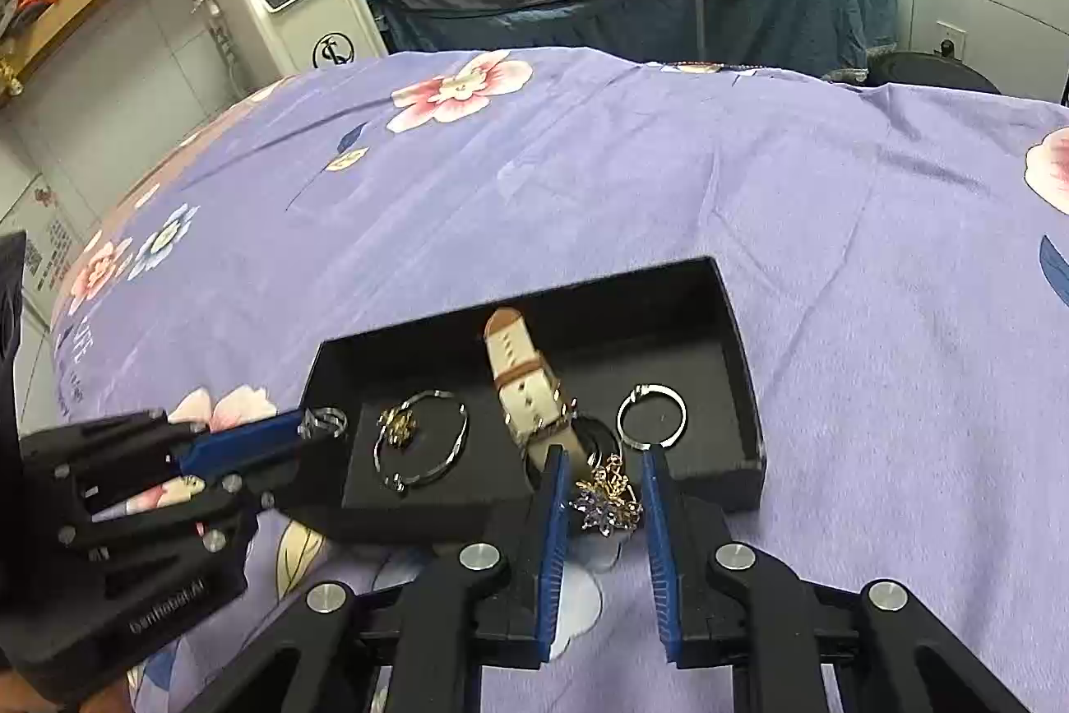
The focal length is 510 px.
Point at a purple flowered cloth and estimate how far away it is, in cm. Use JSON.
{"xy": [1007, 381], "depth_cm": 16.2}
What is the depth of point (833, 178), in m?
0.271
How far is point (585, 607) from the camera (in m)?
0.163
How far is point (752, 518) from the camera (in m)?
0.169
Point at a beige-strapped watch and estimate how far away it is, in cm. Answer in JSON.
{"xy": [537, 408], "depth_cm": 15.8}
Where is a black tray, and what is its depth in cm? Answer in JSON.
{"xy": [646, 326], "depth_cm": 22.8}
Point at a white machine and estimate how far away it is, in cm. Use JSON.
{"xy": [290, 7], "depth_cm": 95.6}
